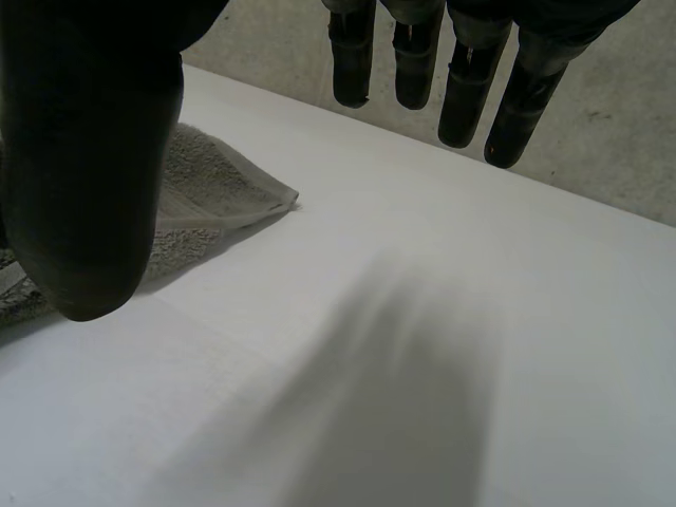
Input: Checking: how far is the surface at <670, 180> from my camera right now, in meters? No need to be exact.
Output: 0.55 m
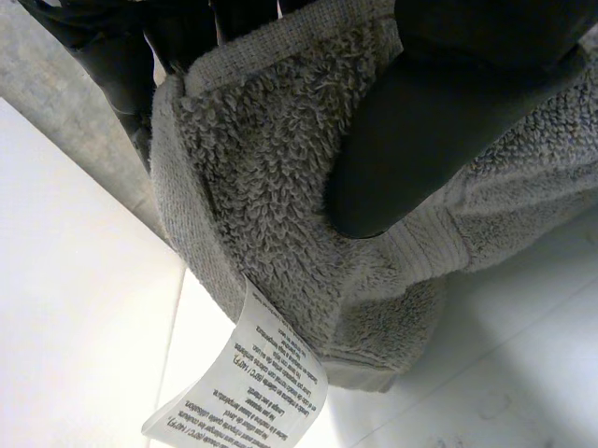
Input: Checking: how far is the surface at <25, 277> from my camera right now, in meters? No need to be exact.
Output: 0.39 m
